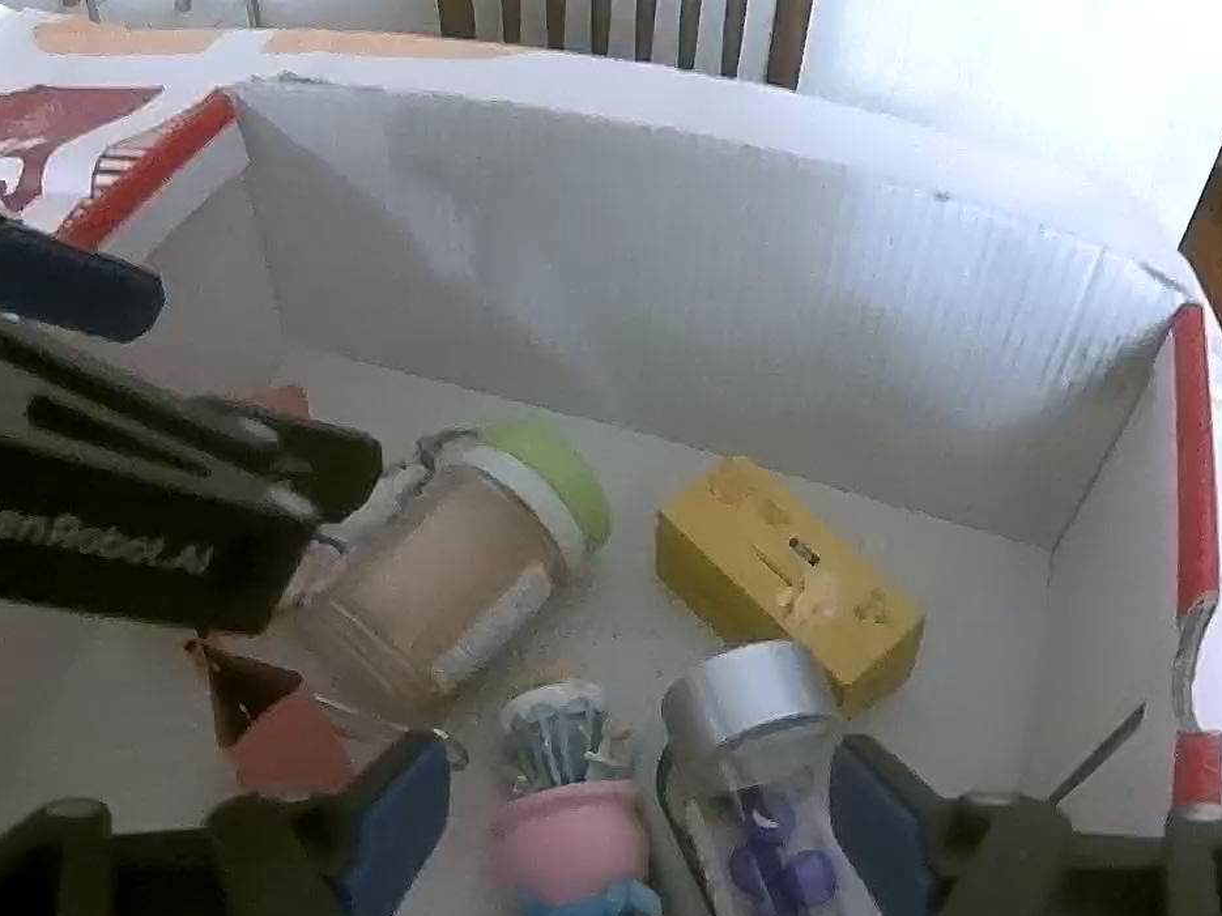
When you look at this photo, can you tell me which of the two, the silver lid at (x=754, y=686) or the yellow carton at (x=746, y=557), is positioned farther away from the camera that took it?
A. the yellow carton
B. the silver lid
A
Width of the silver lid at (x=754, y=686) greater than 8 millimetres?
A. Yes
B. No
A
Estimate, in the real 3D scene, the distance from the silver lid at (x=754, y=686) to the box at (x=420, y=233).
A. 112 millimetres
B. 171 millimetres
B
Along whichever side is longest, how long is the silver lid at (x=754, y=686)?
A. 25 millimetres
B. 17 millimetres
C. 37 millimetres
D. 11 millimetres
C
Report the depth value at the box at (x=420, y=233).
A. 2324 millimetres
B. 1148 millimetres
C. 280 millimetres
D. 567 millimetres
C
